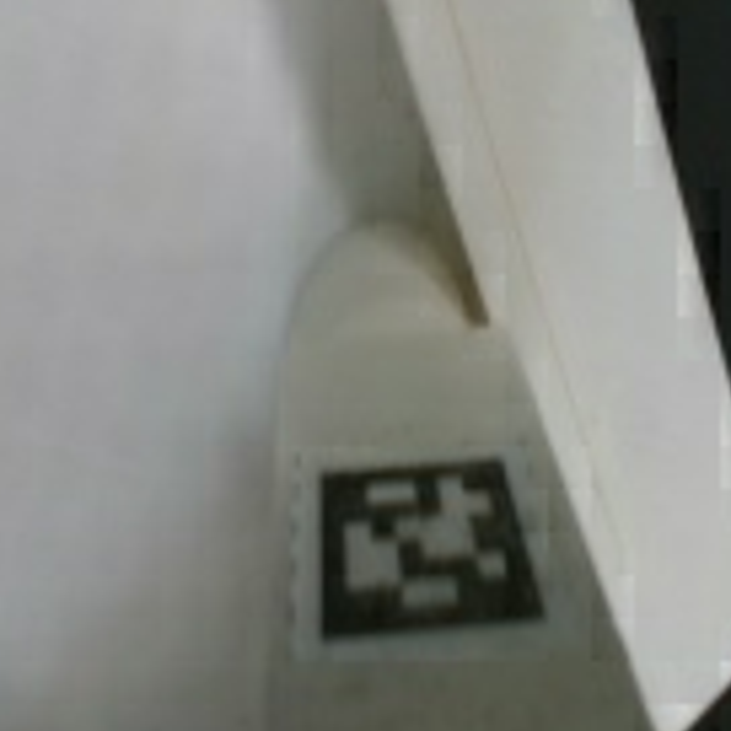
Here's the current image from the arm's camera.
> the depth at pixel (626, 696)?
The camera is 69mm from pixel (626, 696).
> Estimate how far from the lens pixel (88, 330) is.
The depth is 141mm.
> How far off is pixel (507, 346) from pixel (94, 94)?
Just about 68mm.
> what is distance of pixel (507, 346) to the camera
It's roughly 114mm from the lens.
> Give the depth of pixel (94, 94) relative to the camera.
135mm, roughly.
> Pixel (24, 540) further away than pixel (642, 378)? True or false?
True.
> What is the depth value of pixel (61, 599)?
It's 149mm away.
